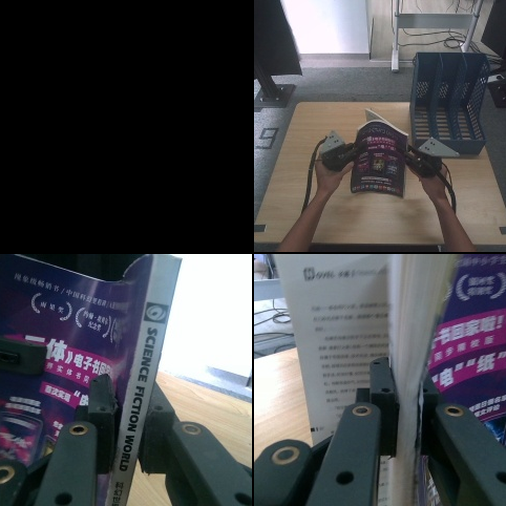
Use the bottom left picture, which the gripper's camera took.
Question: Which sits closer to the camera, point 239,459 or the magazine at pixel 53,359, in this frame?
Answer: The magazine at pixel 53,359, by the look of it.

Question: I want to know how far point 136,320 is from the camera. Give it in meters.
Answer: Its depth is about 0.068 m.

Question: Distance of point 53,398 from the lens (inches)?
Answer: Point 53,398 sits about 6.9 in away.

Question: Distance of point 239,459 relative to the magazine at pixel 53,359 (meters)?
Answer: Estimated: 0.301 m.

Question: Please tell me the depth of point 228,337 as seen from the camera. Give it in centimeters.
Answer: Maybe 176.0 cm.

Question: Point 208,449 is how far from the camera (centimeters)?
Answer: 6.6 cm, roughly.

